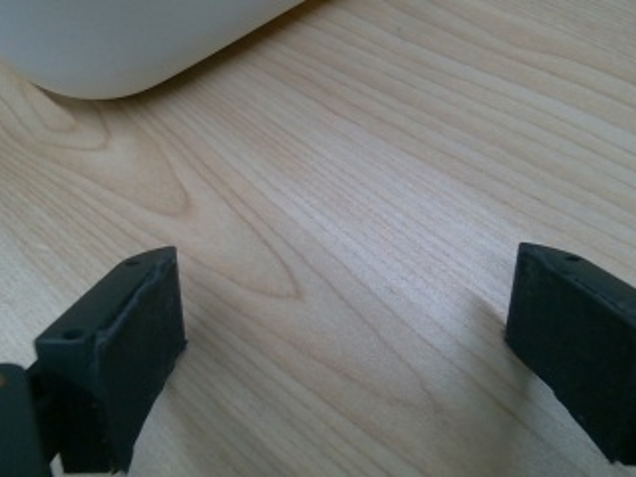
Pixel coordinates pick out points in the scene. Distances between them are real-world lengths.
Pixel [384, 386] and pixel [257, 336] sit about 3.2 cm from each other.
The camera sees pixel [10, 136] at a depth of 13.2 cm.
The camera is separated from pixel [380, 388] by 9.8 cm.
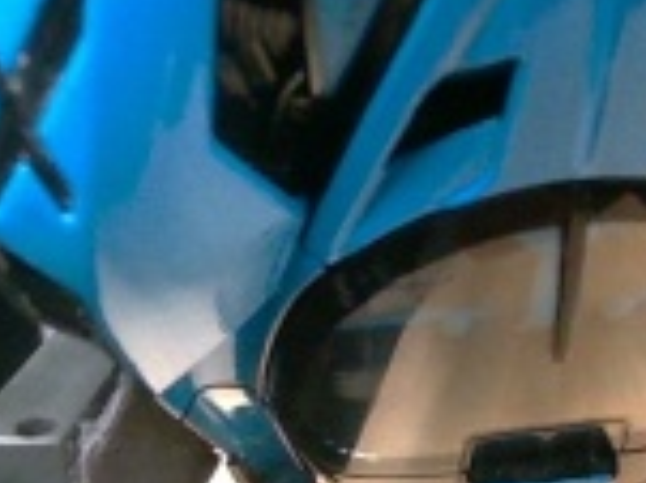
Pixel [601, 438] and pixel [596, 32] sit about 3.8 cm from each other.
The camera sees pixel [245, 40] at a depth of 4.8 cm.
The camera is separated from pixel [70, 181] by 5.2 cm.
